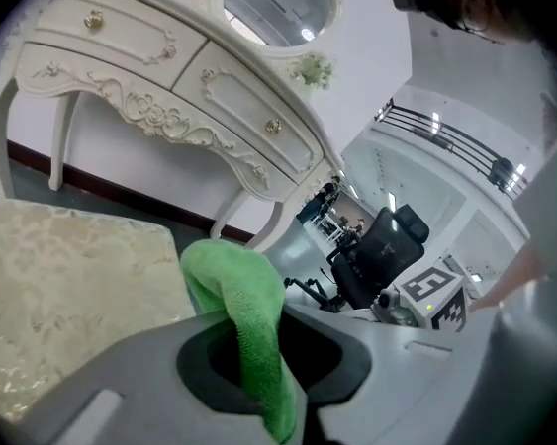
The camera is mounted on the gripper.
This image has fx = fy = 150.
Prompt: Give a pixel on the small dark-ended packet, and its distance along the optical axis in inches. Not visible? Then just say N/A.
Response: N/A

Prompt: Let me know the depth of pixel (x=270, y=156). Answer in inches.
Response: 13.8 inches

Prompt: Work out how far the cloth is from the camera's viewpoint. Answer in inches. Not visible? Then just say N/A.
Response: 2.9 inches

